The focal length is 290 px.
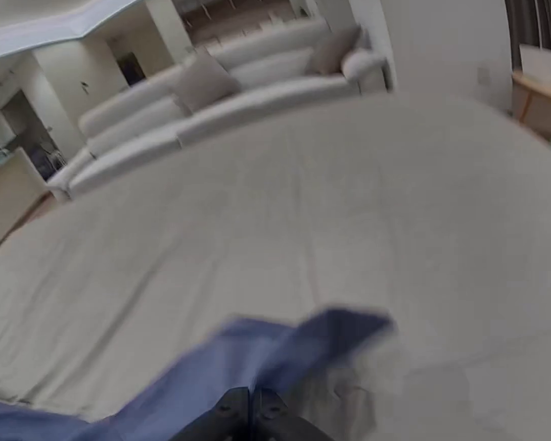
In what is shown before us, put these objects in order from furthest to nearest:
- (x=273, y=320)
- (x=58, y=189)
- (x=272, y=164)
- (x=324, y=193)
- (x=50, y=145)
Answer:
1. (x=50, y=145)
2. (x=58, y=189)
3. (x=272, y=164)
4. (x=324, y=193)
5. (x=273, y=320)

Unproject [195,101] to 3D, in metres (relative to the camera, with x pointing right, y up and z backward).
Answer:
(-0.571, 0.913, -2.020)

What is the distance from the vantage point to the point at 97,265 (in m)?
0.52

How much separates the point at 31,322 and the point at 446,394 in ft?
2.31

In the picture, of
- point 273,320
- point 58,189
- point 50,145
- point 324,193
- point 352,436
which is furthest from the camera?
point 50,145

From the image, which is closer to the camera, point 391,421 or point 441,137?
point 391,421

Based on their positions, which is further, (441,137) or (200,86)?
(200,86)

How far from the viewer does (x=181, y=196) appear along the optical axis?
2.157ft

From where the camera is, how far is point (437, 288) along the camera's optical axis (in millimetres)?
284

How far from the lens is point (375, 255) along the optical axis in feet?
1.15

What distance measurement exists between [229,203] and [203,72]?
1.86m

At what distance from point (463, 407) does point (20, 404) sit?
0.58m

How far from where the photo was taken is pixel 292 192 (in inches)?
20.93

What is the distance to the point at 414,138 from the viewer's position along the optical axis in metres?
0.61

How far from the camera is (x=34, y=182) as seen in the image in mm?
3556

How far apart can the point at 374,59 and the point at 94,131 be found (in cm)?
237.8

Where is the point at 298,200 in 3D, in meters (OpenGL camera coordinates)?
(0.040, 0.036, -0.507)

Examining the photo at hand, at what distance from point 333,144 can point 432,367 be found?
549 mm

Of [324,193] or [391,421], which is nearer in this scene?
[391,421]

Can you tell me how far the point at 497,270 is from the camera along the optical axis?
27.6 centimetres

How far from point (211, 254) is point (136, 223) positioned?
285 millimetres

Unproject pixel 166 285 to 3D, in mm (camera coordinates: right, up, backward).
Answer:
(-165, -96, -407)

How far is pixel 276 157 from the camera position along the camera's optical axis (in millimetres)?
685
